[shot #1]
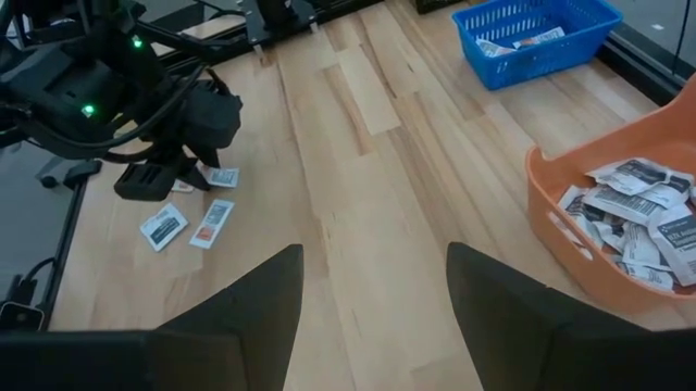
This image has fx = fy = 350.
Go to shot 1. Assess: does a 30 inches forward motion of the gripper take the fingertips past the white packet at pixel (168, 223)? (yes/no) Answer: Yes.
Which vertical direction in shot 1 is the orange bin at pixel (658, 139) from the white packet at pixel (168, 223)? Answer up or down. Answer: Up.
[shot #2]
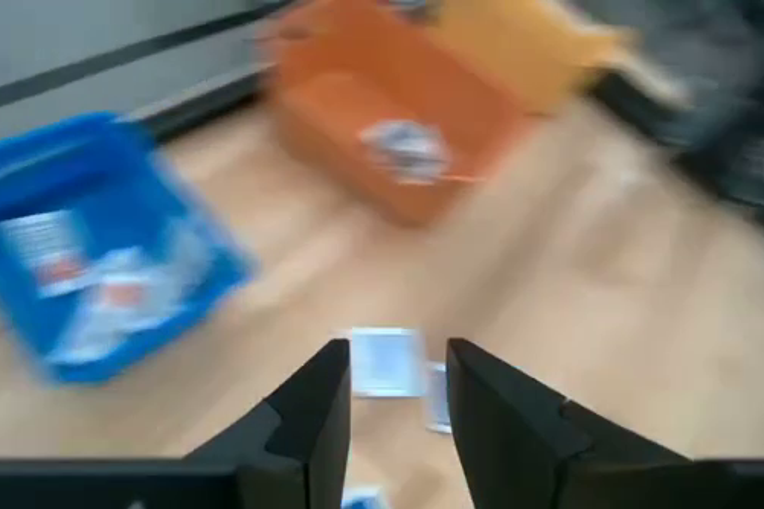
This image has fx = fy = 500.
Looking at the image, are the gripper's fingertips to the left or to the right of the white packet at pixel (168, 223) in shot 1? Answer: Right.
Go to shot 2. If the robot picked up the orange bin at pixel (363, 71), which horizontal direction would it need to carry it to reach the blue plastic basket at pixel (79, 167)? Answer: Left.
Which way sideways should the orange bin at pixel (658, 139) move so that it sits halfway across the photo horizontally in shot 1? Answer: Left.
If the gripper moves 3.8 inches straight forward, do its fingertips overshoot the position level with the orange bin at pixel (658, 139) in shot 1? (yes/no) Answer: No.
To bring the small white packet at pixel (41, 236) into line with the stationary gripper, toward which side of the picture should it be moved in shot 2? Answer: Right.
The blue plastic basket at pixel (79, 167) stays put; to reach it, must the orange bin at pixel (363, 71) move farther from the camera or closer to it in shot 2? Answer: Closer.
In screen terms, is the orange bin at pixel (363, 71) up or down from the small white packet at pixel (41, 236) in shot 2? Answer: Up.
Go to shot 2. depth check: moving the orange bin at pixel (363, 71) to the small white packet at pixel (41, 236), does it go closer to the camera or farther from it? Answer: Closer.
